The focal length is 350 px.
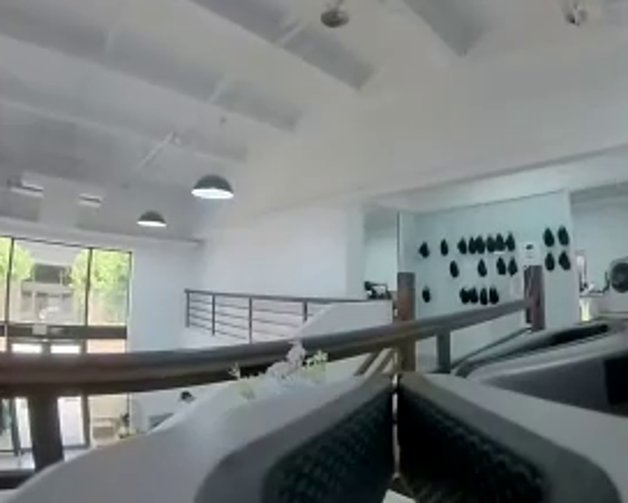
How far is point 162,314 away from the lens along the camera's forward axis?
6.698m

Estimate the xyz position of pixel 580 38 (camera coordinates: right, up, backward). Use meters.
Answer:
(2.276, 1.873, -2.128)

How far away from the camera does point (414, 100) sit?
347.7cm

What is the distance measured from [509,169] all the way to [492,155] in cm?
20.5

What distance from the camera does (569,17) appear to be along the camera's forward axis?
2.025m

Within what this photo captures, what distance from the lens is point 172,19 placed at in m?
3.044

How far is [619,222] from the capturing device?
313.8cm

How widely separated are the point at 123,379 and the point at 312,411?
0.720 metres

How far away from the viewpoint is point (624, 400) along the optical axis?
0.096 metres

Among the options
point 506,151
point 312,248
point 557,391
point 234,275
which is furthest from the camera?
point 234,275

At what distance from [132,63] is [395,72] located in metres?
3.075

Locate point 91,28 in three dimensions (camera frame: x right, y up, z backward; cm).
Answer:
(-248.7, 223.6, -310.6)

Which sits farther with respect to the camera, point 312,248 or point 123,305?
point 123,305

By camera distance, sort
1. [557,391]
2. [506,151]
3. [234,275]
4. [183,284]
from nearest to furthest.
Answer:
[557,391]
[506,151]
[234,275]
[183,284]

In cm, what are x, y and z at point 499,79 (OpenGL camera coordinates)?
(171.9, 163.6, -273.4)

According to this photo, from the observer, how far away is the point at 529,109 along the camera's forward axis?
2534mm

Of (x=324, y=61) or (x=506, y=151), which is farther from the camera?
(x=324, y=61)

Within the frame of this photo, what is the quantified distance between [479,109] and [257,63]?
8.274 ft

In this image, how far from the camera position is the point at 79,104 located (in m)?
4.208

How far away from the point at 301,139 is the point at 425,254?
251.7cm

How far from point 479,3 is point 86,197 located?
20.643 feet

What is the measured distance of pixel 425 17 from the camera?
8.293 ft

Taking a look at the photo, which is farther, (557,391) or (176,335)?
(176,335)
